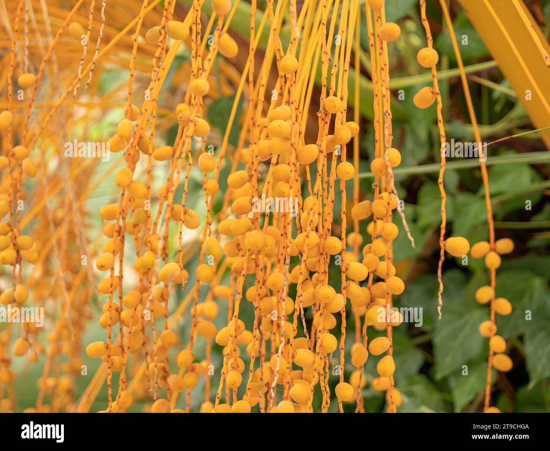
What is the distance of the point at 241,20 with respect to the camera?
58cm

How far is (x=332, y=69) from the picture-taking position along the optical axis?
1.05ft

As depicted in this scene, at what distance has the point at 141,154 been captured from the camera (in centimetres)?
113

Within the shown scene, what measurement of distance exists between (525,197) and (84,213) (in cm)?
98

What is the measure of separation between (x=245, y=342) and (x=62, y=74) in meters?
0.84

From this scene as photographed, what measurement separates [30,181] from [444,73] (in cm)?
119

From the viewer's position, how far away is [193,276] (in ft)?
2.75

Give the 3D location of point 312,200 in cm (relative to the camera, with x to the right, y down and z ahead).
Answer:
(2, -2, 33)

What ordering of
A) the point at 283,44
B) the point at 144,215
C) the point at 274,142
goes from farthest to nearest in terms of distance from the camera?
the point at 283,44 > the point at 144,215 > the point at 274,142

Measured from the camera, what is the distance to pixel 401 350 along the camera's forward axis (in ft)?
2.27

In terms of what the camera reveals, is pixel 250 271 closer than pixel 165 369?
Yes

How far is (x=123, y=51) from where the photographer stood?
843mm

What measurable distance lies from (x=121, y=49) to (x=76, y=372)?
1.94ft

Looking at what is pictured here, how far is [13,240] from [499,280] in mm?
576

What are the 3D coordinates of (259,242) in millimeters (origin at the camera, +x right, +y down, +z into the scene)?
(-11, 11, 339)

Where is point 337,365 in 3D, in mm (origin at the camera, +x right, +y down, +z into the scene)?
(73, 163, 578)

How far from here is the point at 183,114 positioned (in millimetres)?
355

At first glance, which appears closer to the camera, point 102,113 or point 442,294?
point 442,294

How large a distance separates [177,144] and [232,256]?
112 millimetres

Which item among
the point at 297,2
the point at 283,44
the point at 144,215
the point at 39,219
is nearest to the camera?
the point at 144,215

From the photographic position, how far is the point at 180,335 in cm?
131

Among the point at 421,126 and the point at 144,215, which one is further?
the point at 421,126

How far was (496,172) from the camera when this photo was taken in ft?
2.08
